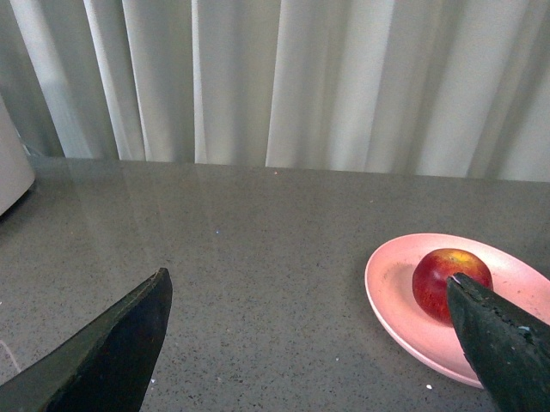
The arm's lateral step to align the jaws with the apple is 16.8 centimetres to the right.
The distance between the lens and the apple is 36.3 centimetres.
